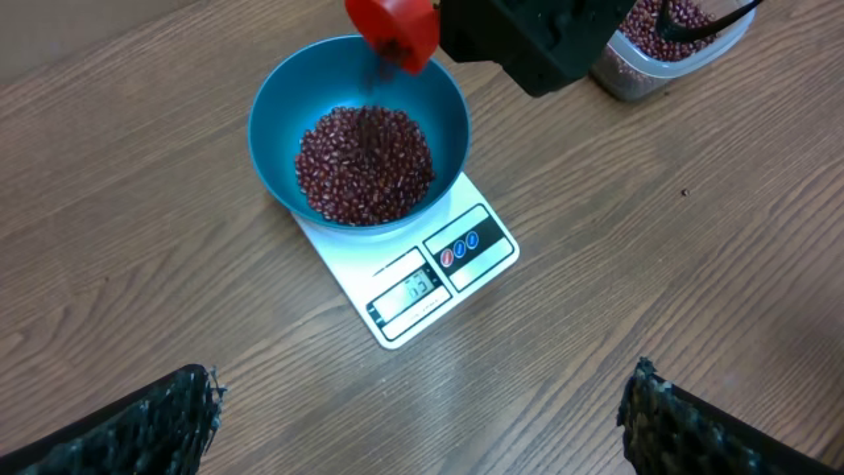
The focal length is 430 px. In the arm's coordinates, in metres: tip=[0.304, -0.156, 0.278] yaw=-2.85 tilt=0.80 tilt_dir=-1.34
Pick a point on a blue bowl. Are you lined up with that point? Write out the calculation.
Blue bowl: at (314, 83)
Going straight down, the gripper lands at: (398, 390)
Error right in the image ≈ -0.081 m
Error up in the image ≈ 0.247 m
Image right, in the arm's axes = (cos(yaw), sin(yaw)) = (cos(-2.85), sin(-2.85)) = (-0.958, -0.287)
Image up, in the arm's axes = (-sin(yaw), cos(yaw)) = (0.287, -0.958)
Move = error right · image right + error up · image up = -0.081 · (-0.958, -0.287) + 0.247 · (0.287, -0.958) = (0.148, -0.213) m
New position = tip + move = (0.304, -0.156) + (0.148, -0.213) = (0.452, -0.369) m
Length of the move = √(0.148² + (-0.213)²) = 0.259 m
Lined up (within 0.02 m)? 0.259 ≥ 0.02, so no
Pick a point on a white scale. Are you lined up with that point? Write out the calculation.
White scale: at (409, 271)
Going straight down, the gripper lands at: (398, 390)
Error right in the image ≈ 0.006 m
Error up in the image ≈ 0.099 m
Image right, in the arm's axes = (cos(yaw), sin(yaw)) = (cos(-2.85), sin(-2.85)) = (-0.958, -0.287)
Image up, in the arm's axes = (-sin(yaw), cos(yaw)) = (0.287, -0.958)
Move = error right · image right + error up · image up = 0.006 · (-0.958, -0.287) + 0.099 · (0.287, -0.958) = (0.023, -0.097) m
New position = tip + move = (0.304, -0.156) + (0.023, -0.097) = (0.327, -0.253) m
Length of the move = √(0.023² + (-0.097)²) = 0.100 m
Lined up (within 0.02 m)? 0.100 ≥ 0.02, so no
